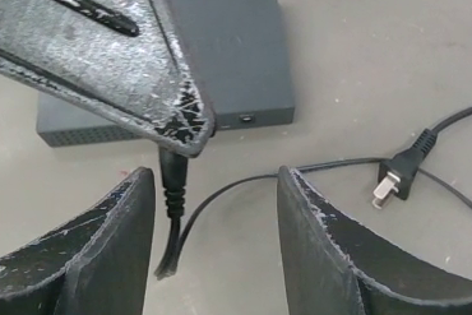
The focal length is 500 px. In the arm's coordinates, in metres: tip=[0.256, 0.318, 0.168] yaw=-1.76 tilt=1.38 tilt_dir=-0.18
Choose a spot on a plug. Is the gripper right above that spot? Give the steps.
Plug: at (397, 172)
Where the gripper would land: (229, 278)
Gap right in the image ~ 0.095 m
Gap up in the image ~ 0.052 m
Image right, in the arm's axes = (cos(yaw), sin(yaw)) = (cos(-1.76), sin(-1.76)) = (-0.188, -0.982)
Image up, in the arm's axes = (-sin(yaw), cos(yaw)) = (0.982, -0.188)
Move = gap right * image right + gap up * image up = 0.095 * (-0.188, -0.982) + 0.052 * (0.982, -0.188) = (0.033, -0.103) m
Goal = tip + move = (0.256, 0.318) + (0.033, -0.103) = (0.289, 0.215) m
Distance to move = sqrt(0.033**2 + (-0.103)**2) = 0.108 m
Lined up (within 0.02 m)? 0.108 >= 0.02, so no
